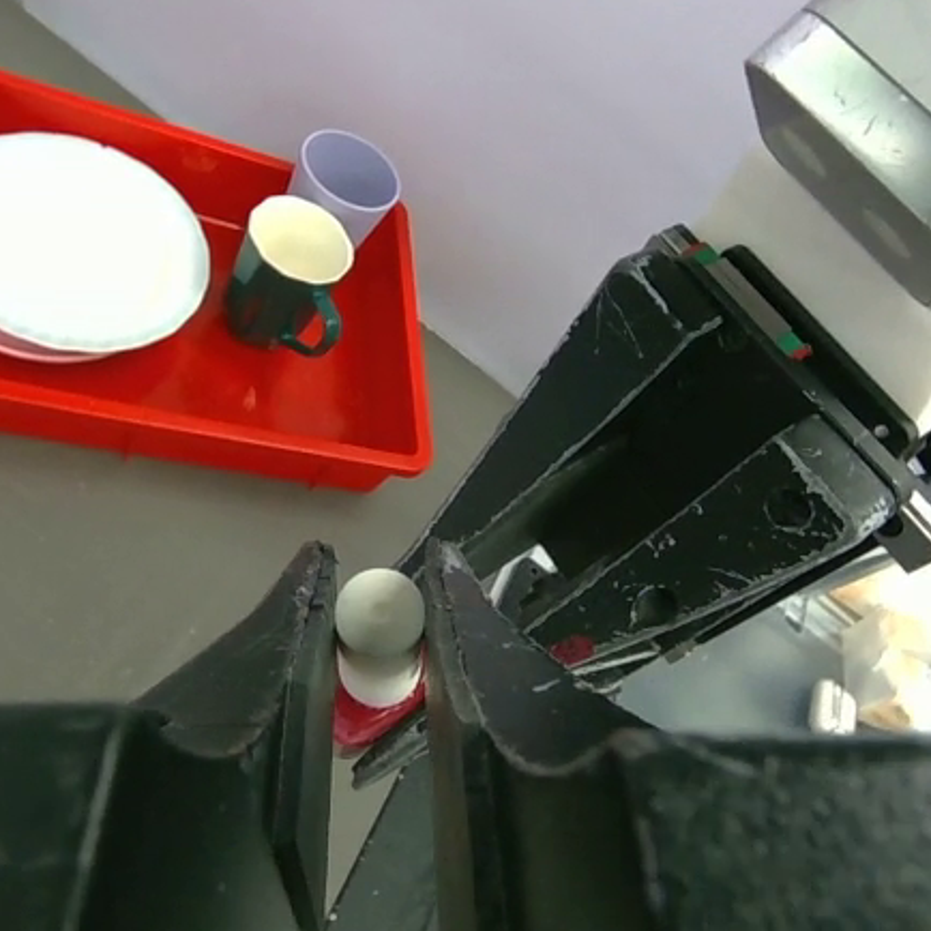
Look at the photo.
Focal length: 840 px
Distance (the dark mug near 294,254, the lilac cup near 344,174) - 12cm
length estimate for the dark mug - 12cm
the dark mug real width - 8cm
